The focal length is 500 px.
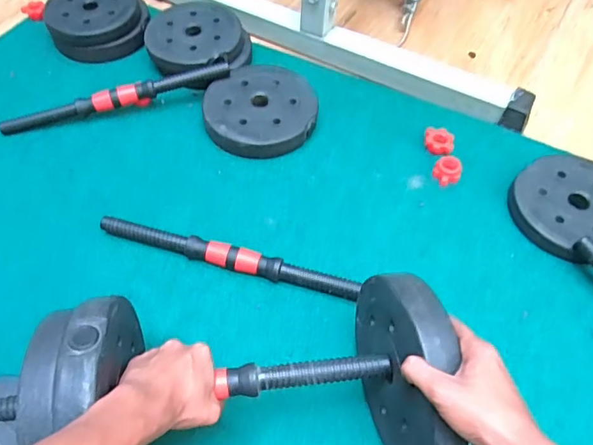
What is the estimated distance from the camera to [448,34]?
103.4 centimetres

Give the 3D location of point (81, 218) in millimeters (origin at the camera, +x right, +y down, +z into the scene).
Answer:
(-326, -6, 733)

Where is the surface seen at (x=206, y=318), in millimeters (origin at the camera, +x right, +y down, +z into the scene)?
(-118, 126, 645)

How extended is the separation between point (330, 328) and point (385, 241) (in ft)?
0.53

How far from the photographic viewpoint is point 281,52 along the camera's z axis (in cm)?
96.2

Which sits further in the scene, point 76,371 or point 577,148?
point 577,148

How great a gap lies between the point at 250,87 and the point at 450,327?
556 millimetres

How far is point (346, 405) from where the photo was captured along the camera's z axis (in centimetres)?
58.6

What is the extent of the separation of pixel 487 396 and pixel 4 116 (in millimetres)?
852

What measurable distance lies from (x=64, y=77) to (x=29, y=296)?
17.91 inches

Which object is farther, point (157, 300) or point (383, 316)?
point (157, 300)

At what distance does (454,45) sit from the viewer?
1.02 metres

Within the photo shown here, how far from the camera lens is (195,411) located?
444mm

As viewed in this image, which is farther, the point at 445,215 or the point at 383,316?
the point at 445,215

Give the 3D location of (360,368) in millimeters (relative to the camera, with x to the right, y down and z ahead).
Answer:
(62, 144, 495)

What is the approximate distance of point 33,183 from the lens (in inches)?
30.29

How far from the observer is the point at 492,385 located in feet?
1.29

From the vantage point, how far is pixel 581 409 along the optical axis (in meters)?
0.61

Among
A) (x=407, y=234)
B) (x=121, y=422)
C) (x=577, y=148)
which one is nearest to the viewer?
(x=121, y=422)

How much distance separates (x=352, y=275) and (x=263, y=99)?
0.34m

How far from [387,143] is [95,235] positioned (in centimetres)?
48.3

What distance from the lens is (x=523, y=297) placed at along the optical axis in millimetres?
683

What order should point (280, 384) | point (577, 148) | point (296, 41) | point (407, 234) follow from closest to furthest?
point (280, 384)
point (407, 234)
point (577, 148)
point (296, 41)
